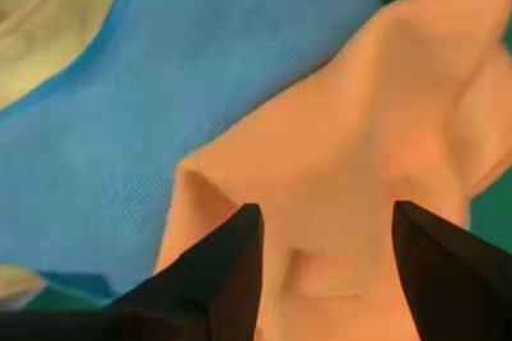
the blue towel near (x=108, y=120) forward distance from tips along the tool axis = 4.3 cm
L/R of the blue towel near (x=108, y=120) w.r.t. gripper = left
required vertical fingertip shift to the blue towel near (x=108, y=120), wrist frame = 1.8 cm up
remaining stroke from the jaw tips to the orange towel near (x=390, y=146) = 4.9 cm
